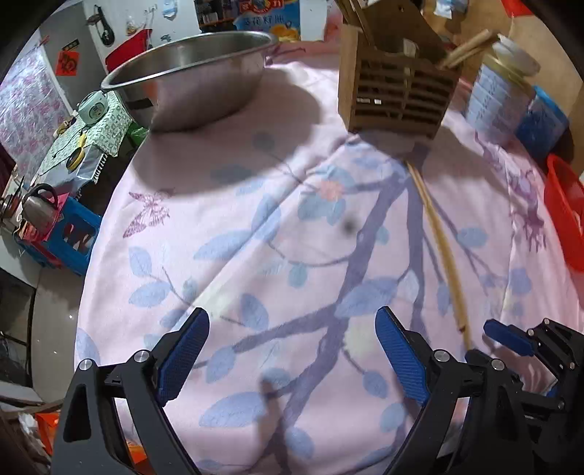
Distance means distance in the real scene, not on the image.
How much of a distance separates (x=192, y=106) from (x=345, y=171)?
20.5 centimetres

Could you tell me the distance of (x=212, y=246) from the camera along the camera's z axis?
188mm

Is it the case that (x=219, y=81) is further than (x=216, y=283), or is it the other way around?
(x=219, y=81)

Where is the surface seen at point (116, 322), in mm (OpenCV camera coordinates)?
(-166, 69, 154)

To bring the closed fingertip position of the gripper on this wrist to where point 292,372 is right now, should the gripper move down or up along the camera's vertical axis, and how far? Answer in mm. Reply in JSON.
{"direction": "down", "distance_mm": 53}

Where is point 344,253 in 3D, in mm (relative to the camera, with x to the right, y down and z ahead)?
(43, 4, 183)

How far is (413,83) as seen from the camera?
0.599ft

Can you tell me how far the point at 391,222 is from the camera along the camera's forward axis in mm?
196

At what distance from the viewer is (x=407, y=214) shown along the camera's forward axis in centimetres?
19.9

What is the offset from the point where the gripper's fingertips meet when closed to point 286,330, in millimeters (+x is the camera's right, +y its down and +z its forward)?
(-5, 25, 27)

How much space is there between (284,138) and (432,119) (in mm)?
207

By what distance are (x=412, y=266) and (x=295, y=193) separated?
12.8cm

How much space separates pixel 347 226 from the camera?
194 millimetres

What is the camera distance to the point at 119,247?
7.37 inches

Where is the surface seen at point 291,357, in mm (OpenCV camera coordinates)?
(-1, 78, 148)

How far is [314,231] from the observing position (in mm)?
192

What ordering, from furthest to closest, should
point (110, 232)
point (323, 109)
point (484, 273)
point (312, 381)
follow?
1. point (323, 109)
2. point (110, 232)
3. point (484, 273)
4. point (312, 381)

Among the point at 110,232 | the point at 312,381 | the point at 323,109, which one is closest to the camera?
the point at 312,381

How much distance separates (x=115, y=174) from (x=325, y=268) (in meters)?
1.770

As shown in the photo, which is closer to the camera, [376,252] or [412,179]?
[376,252]

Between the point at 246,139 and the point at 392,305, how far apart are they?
242 millimetres

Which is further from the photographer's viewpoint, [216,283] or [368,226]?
[368,226]

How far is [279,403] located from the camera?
0.132 meters

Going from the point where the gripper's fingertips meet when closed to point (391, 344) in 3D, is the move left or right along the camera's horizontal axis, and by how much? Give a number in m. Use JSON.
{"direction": "right", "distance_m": 0.048}

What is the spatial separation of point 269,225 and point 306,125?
0.517 feet

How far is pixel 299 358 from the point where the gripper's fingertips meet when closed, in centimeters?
4.7

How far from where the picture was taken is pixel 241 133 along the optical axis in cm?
25.5
